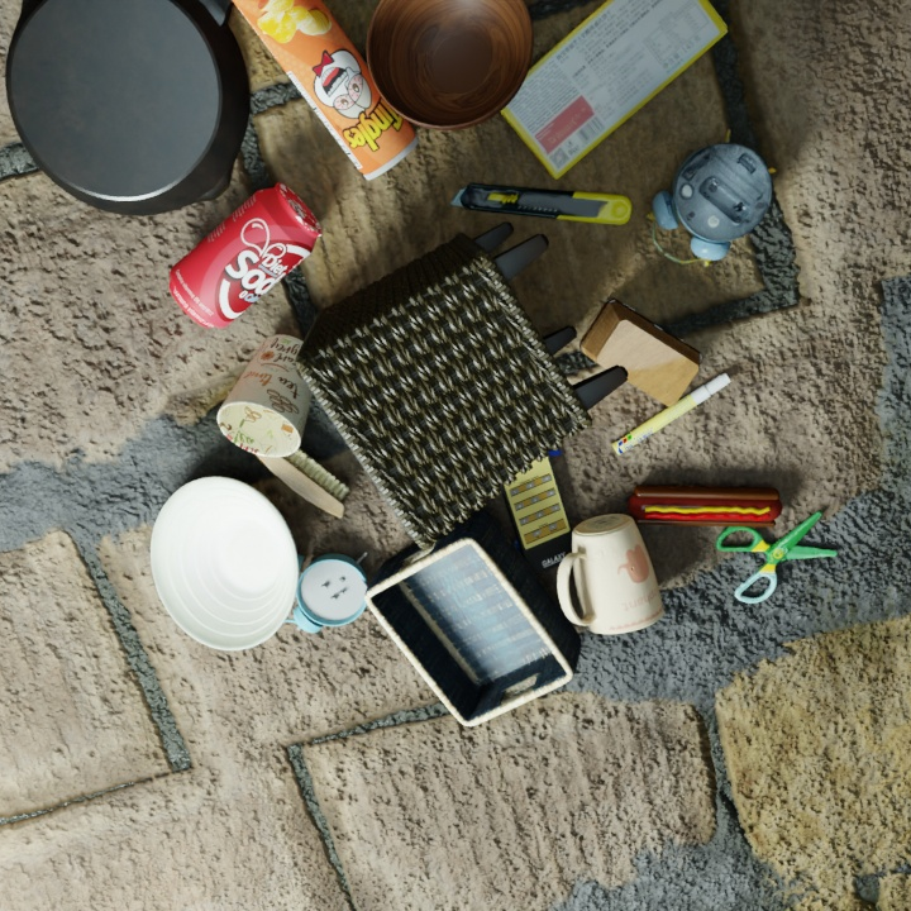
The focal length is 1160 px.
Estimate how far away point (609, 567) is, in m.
1.125
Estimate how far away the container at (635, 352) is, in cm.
112.0
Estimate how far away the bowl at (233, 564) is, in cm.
117.8
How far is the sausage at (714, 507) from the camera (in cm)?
117.5
